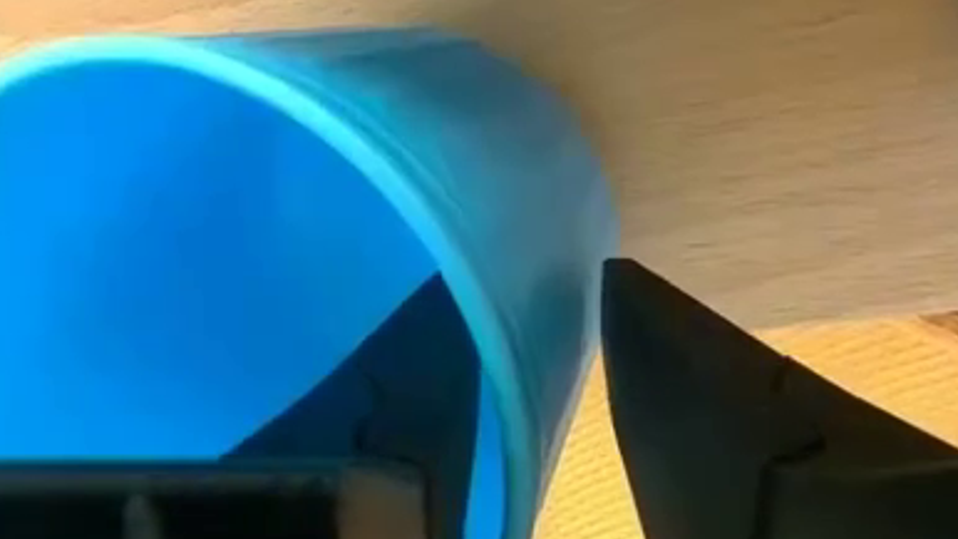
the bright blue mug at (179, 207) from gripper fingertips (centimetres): 6.9
